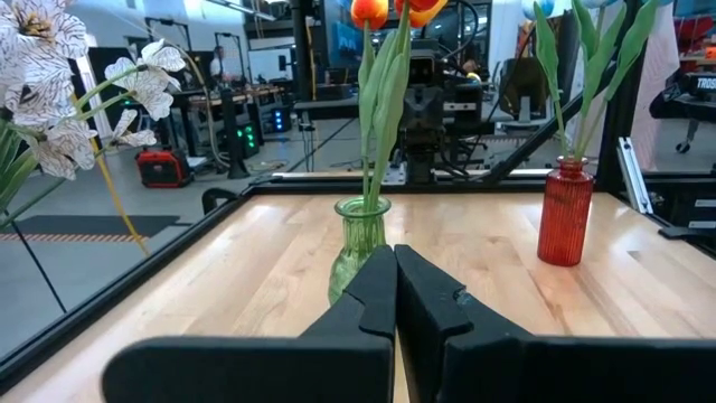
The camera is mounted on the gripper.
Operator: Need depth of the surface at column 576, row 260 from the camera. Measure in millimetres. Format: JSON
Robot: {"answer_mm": 459}
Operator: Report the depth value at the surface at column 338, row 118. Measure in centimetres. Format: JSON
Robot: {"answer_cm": 137.2}
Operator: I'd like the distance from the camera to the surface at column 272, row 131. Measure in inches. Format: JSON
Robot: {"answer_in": 227.5}
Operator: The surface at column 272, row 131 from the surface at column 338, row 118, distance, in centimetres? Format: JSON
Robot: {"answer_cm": 467.9}
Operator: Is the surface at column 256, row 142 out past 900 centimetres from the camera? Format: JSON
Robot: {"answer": false}
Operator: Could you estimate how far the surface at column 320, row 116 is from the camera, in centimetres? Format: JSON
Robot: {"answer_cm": 138.1}
